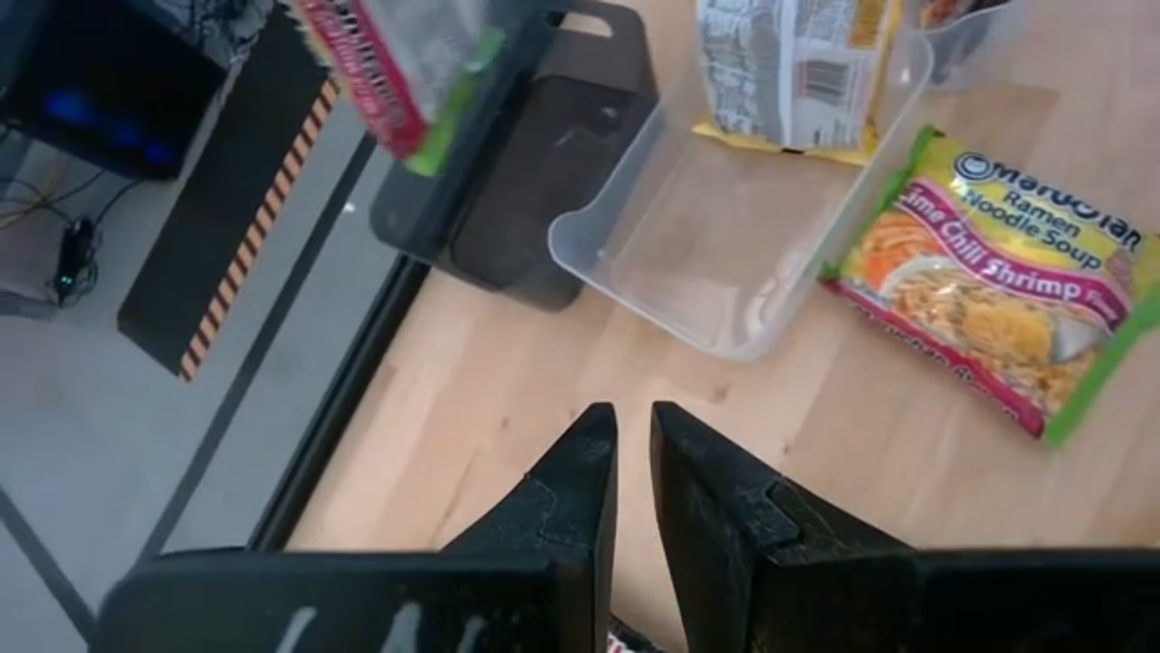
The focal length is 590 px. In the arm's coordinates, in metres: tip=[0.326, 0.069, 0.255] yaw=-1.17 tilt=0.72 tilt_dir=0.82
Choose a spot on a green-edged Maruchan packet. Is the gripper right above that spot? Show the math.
Green-edged Maruchan packet: pixel (1001, 272)
Going straight down, the gripper lands at: (751, 485)
Gap right in the picture ≈ 0.134 m
Gap up in the picture ≈ 0.099 m
Picture right, in the arm's axes = (cos(yaw), sin(yaw)) = (cos(-1.17), sin(-1.17)) = (0.390, -0.921)
Picture up, in the arm's axes = (-sin(yaw), cos(yaw)) = (0.921, 0.390)
Move = gap right * picture right + gap up * picture up = 0.134 * (0.390, -0.921) + 0.099 * (0.921, 0.390) = (0.143, -0.085) m
Target = tip + move = (0.326, 0.069) + (0.143, -0.085) = (0.469, -0.016) m
Distance to move = sqrt(0.143^2 + (-0.085)^2) = 0.166 m
Lined up (within 0.02 m)? 0.166 >= 0.02, so no
